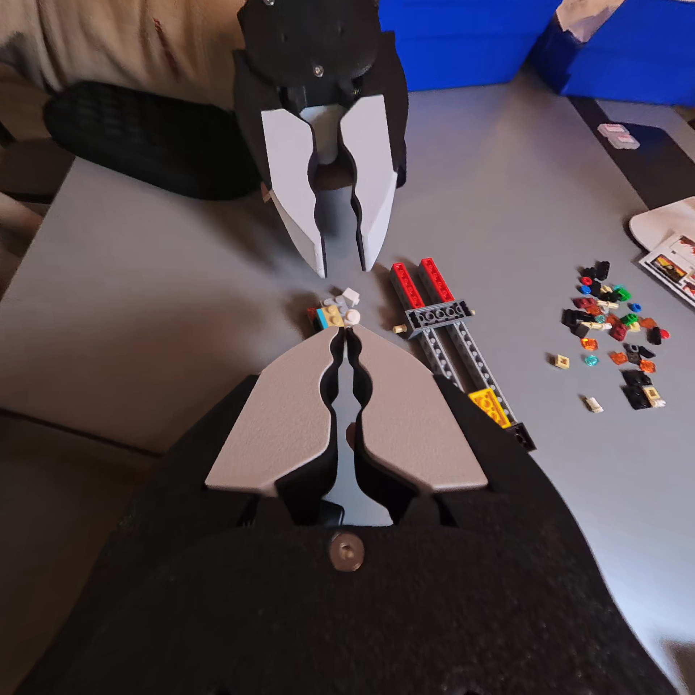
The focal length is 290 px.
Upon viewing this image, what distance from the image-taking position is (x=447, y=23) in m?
0.31

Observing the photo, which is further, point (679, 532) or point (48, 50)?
point (48, 50)

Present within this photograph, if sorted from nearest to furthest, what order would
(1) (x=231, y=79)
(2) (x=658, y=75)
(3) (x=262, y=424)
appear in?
(3) (x=262, y=424)
(1) (x=231, y=79)
(2) (x=658, y=75)

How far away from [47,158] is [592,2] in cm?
69.9

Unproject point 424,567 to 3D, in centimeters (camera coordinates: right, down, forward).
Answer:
(1.3, 3.6, 4.8)

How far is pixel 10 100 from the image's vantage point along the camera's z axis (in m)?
1.28

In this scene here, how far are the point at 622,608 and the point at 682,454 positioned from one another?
0.11m

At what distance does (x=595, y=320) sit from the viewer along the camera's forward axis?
9.07 inches

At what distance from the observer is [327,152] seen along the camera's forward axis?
200 mm

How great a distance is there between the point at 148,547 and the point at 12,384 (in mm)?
175

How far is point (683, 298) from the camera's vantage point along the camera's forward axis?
26.3 centimetres

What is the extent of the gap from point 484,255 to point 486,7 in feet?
0.94

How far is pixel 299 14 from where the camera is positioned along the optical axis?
152 millimetres

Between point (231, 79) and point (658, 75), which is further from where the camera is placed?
point (658, 75)

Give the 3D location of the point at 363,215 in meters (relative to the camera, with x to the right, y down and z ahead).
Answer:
(0.009, -0.075, 0.167)

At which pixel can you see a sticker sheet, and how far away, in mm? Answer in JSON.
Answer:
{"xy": [673, 263], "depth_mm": 275}

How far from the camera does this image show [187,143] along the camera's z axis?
232 millimetres

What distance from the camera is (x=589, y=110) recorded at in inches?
16.10
